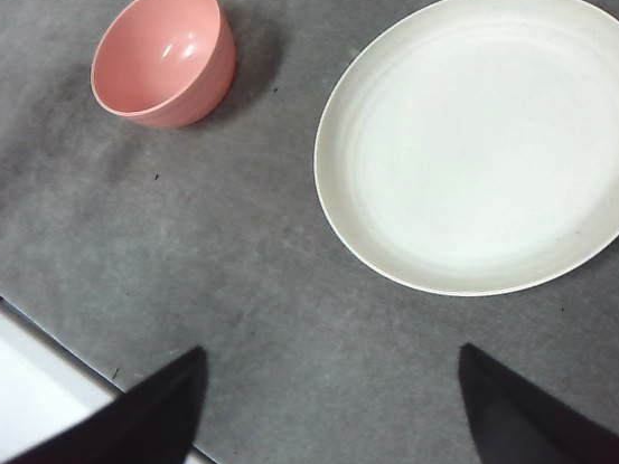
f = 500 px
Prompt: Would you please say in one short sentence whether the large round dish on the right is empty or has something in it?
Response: The large round dish is empty.

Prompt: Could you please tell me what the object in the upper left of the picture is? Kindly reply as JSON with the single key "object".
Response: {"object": "pink bowl"}

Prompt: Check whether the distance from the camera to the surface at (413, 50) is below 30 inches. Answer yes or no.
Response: yes

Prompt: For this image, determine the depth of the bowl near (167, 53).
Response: 18.6 inches

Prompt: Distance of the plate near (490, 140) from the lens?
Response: 12.5 inches

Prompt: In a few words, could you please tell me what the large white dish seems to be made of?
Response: Smooth plastic or ceramic

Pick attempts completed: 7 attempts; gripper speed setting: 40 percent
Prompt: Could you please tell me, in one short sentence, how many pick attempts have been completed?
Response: 7 pick attempts have been completed.

